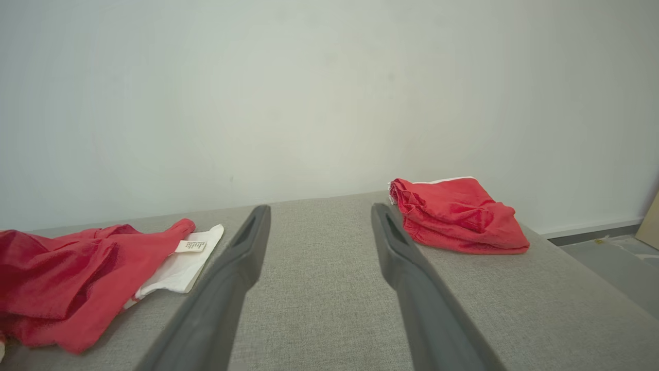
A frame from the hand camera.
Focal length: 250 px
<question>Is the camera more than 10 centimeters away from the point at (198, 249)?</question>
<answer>yep</answer>
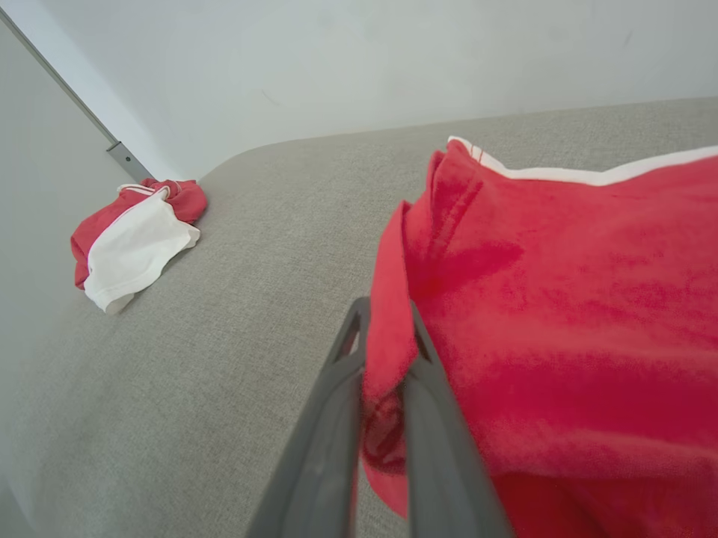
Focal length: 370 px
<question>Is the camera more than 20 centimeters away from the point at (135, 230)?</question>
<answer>yep</answer>
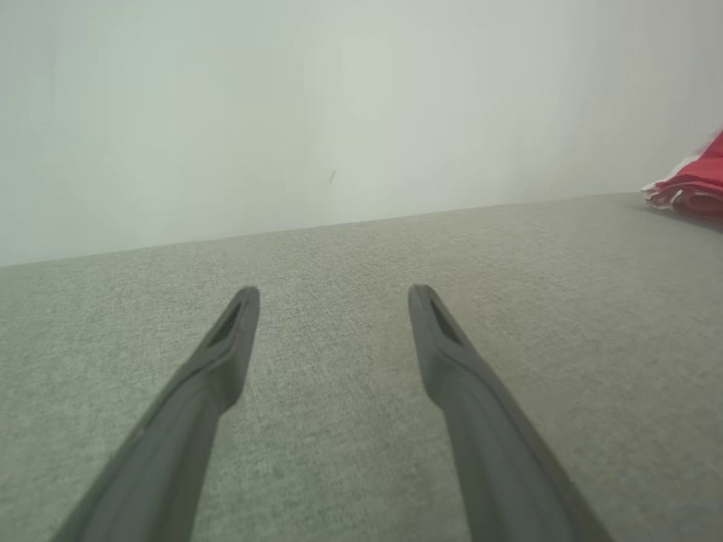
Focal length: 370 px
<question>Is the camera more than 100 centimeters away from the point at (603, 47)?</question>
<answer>nope</answer>
